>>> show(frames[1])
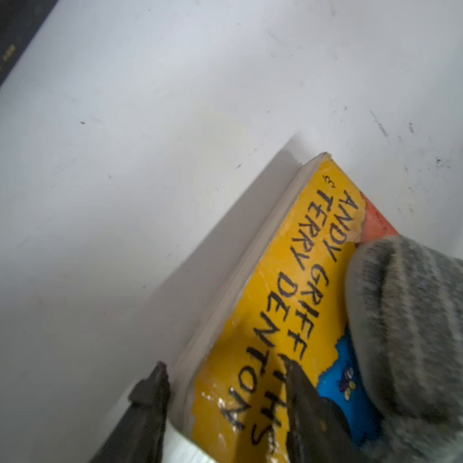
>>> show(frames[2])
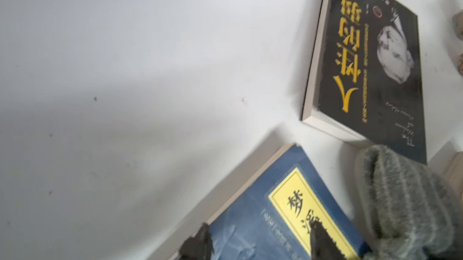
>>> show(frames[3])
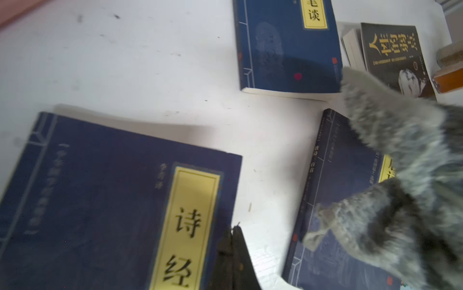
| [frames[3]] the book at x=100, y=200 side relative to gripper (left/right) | left |
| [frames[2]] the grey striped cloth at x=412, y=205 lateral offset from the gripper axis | right by 11.9 cm |
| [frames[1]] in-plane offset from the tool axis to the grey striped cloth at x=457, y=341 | right by 8.9 cm; up by 0.7 cm |
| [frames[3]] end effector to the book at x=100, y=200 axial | 1.2 cm |
